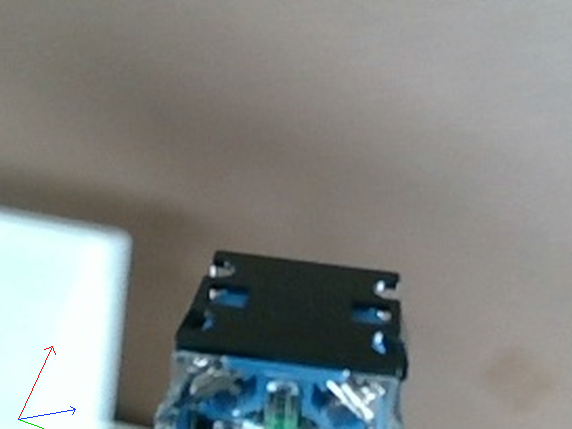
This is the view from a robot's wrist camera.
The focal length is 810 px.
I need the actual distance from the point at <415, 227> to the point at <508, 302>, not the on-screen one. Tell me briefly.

Around 5.6 cm, point to point.

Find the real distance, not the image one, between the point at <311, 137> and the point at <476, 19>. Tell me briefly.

Approximately 9.2 cm.

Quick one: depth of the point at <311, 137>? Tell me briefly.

Approximately 37.9 cm.

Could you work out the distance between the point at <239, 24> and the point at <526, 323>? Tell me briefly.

Straight line: 19.4 cm.

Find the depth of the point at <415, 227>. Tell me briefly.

I'd estimate 37.7 cm.

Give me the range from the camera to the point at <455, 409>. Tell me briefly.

39.1 cm from the camera.

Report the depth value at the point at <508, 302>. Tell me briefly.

The depth is 37.6 cm.

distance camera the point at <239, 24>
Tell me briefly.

The depth is 37.5 cm.

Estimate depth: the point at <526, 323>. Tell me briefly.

I'd estimate 37.6 cm.

